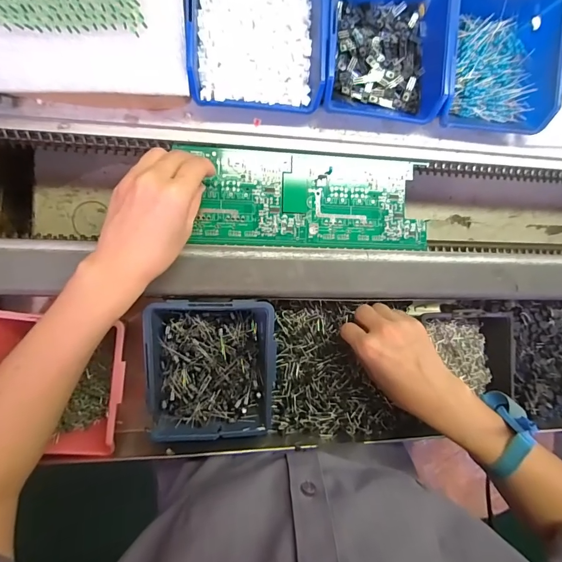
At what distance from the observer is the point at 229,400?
389 mm

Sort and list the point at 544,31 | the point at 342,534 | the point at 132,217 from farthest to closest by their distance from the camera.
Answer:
the point at 544,31 > the point at 132,217 > the point at 342,534

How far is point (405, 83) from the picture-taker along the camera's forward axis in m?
0.351

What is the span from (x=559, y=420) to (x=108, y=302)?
522mm

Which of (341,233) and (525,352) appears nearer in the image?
(341,233)

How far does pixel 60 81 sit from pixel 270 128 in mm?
178

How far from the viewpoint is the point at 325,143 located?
0.366 m

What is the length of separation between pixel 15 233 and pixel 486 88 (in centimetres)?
58.0

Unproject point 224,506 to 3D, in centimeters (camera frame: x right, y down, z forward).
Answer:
(-3.8, 15.6, 27.0)

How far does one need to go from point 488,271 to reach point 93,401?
429 mm

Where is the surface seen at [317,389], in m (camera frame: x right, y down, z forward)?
(0.042, 0.119, 0.416)

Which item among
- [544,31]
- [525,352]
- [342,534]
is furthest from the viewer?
[525,352]

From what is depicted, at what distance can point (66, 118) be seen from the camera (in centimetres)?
33.2

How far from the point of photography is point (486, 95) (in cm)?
36.4

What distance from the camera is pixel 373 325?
1.166 feet

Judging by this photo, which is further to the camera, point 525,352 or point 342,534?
point 525,352

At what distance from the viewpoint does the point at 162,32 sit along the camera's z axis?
0.290m

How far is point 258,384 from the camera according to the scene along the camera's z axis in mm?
387

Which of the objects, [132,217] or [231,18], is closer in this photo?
[132,217]

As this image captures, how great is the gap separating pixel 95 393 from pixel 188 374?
9.1 centimetres

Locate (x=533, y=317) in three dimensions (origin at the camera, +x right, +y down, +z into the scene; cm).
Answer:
(31.4, 4.4, 44.5)

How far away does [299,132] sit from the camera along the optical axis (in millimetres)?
360

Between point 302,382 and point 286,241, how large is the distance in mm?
159
